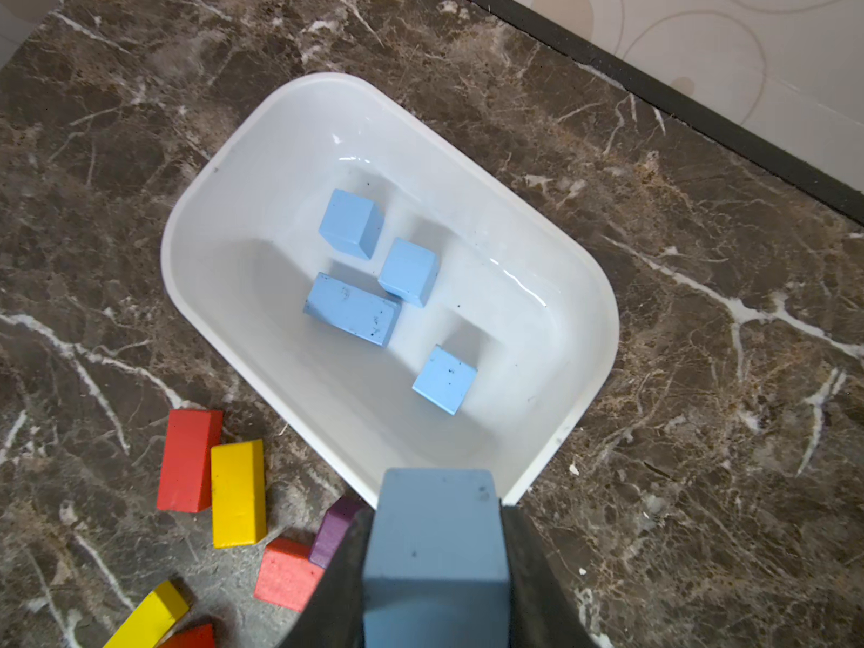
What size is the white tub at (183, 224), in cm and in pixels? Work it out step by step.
Real span: about 24.9 cm
Edges: (207, 164), (562, 442)
Span in the image = sqrt((562 - 207)^2 + (442 - 164)^2) = 451 px
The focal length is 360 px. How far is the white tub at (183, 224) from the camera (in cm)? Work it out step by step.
Distance = focal length * real span / span in the image = 360 * 24.9 / 451 = 19.9 cm
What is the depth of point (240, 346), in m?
0.20
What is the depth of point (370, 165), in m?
0.27
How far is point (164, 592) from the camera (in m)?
0.23
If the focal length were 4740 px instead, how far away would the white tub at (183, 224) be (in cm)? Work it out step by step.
Distance = focal length * real span / span in the image = 4740 * 24.9 / 451 = 261.7 cm
